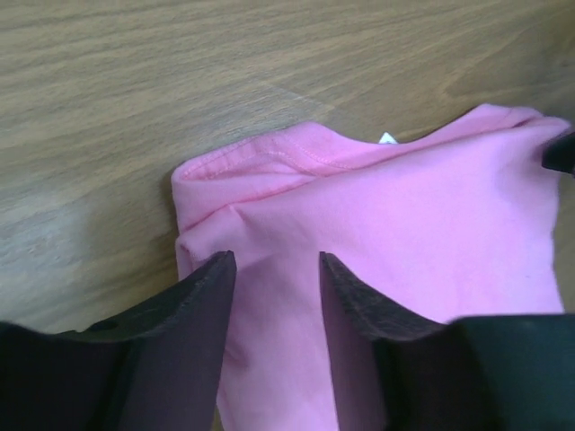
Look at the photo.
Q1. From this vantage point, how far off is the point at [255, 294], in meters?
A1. The point at [255, 294] sits about 0.162 m away.

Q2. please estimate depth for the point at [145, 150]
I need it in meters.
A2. Depth: 0.153 m.

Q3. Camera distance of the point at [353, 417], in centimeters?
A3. 8.1 cm, roughly.

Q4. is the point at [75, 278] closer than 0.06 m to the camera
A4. No.

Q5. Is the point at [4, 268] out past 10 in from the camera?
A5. No.

